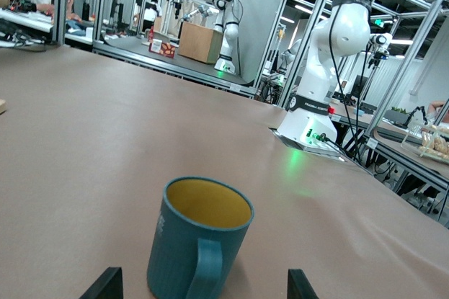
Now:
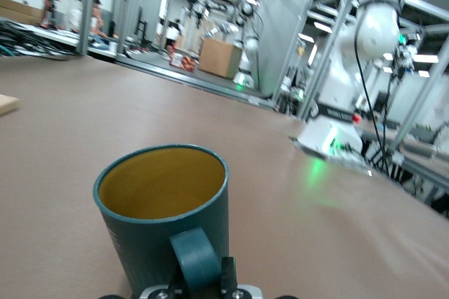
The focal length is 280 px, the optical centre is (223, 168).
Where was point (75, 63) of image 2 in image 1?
[52, 55]
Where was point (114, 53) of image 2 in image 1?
[90, 39]
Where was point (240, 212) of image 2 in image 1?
hidden
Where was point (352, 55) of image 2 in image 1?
[327, 50]
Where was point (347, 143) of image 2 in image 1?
[323, 133]
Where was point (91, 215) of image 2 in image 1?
[91, 217]
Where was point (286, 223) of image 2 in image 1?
[265, 215]
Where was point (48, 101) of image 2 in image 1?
[33, 101]
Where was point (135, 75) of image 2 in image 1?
[115, 65]
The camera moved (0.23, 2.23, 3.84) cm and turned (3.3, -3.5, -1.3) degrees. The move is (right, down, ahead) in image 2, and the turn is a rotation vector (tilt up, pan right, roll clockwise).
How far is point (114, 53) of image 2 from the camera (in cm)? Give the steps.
Same point in image 1: (90, 39)
Lens distortion: small
Without the rotation = (90, 39) rotated by (-3.3, 3.5, 1.3) degrees = (116, 58)
Parallax in y = 58 - 53 = 5 px, too small to triangulate
Estimated depth ≈ 183.2 cm
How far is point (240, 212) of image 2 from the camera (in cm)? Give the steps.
Same point in image 1: hidden, so can't triangulate
Estimated depth ≈ 37.7 cm
